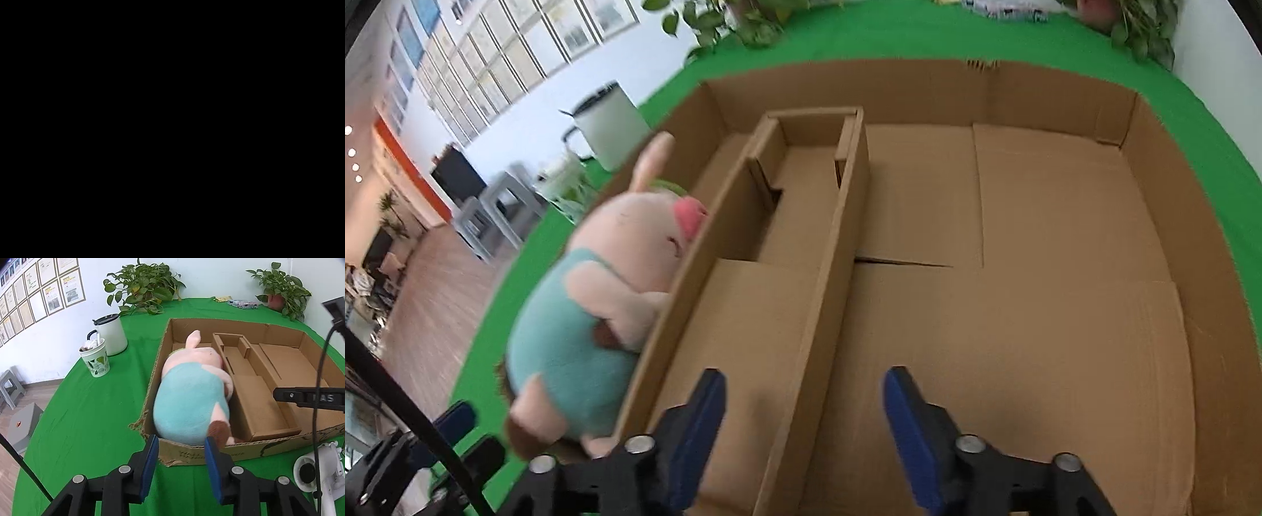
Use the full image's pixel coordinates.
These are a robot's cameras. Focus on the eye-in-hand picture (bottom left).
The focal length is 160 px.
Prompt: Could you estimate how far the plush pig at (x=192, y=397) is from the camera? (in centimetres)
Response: 15.3 centimetres

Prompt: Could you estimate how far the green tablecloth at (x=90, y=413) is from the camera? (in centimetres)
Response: 27.0 centimetres

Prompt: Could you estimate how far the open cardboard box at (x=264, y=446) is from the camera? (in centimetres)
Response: 15.3 centimetres

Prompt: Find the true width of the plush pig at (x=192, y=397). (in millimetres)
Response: 95 millimetres

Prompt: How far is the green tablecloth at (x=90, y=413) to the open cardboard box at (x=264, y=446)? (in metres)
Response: 0.294 metres

